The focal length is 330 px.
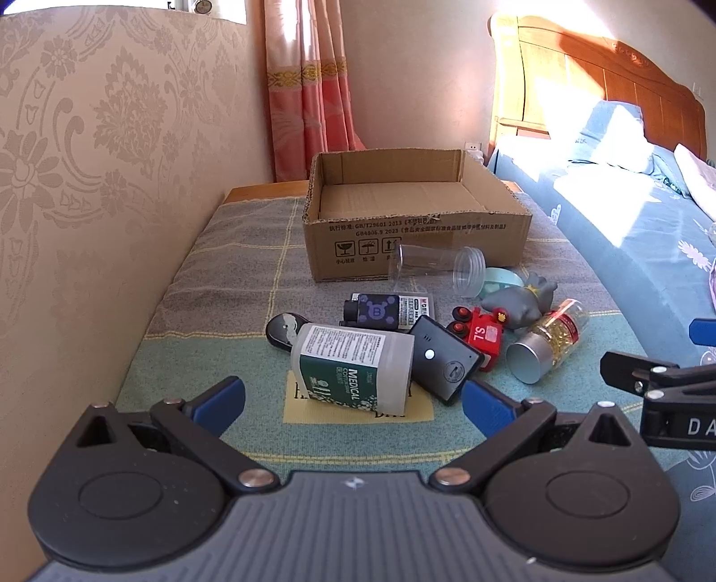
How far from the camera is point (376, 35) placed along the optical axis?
1.096 meters

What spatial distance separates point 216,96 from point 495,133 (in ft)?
4.036

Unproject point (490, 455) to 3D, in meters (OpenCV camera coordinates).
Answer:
(0.031, 0.035, 0.065)

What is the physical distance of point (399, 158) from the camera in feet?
1.677

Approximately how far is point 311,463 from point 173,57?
51.9cm

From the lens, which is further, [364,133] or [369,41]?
[364,133]

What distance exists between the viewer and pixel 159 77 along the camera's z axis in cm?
30.1

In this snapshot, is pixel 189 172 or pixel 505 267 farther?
pixel 189 172

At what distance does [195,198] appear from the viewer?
18.26 inches

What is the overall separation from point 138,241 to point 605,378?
1.391ft

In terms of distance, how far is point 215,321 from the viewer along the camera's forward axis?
0.331 m

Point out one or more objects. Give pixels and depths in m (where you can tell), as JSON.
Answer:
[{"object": "clear plastic jar", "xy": [436, 269]}, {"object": "flat pack", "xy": [416, 307]}, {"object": "white medical bottle", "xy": [354, 367], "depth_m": 0.215}, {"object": "purple-and-black toy", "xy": [372, 309], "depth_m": 0.280}, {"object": "grey toy animal", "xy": [522, 302], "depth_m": 0.278}, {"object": "mint round case", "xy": [504, 278], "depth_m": 0.334}]

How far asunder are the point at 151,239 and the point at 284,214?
0.206 metres

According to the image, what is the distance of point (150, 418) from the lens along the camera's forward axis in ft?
0.264

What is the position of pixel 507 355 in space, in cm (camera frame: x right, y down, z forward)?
(13.4, 4.8, 26.6)

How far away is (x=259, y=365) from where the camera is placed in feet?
0.956

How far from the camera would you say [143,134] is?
29.7 centimetres

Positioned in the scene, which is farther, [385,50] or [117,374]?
[385,50]
